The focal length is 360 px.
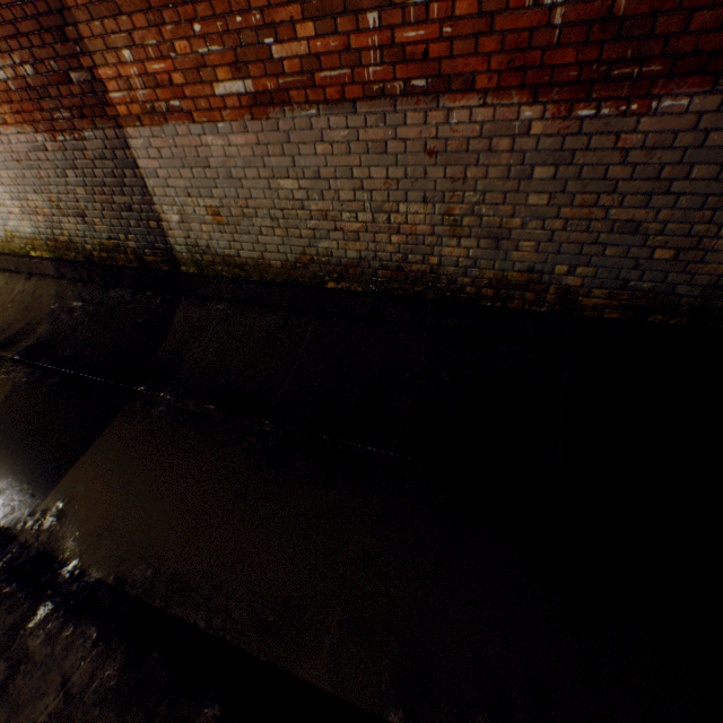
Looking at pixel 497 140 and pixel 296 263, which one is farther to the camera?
pixel 296 263

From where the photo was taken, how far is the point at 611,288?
9.69 ft

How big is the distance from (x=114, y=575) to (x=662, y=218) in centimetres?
459

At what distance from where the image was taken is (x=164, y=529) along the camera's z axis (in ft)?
9.09

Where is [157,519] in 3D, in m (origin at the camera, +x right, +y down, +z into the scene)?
(-1.60, 1.24, 2.84)

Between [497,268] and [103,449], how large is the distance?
4.01 metres

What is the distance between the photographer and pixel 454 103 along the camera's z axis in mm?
2520

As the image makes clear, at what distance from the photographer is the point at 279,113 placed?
2965 millimetres

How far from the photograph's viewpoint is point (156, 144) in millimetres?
3549

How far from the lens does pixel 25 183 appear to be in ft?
15.0

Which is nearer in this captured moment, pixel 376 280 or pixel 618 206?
pixel 618 206

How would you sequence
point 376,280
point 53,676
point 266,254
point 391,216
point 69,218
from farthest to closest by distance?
point 69,218 → point 266,254 → point 376,280 → point 391,216 → point 53,676

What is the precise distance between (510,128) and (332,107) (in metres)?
1.33

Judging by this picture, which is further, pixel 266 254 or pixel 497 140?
pixel 266 254

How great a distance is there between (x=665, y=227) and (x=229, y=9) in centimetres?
347

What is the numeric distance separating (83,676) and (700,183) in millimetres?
4762

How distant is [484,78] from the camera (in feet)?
7.79

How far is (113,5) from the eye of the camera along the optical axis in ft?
9.23

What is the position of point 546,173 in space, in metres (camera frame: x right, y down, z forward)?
(1.33, -1.35, 2.60)

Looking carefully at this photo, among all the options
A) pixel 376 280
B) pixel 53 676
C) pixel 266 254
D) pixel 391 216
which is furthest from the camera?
pixel 266 254

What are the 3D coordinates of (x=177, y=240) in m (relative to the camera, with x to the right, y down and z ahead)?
(-2.18, -1.44, 4.29)

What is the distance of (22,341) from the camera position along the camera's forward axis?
15.6 feet

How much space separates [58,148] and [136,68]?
1.70 metres
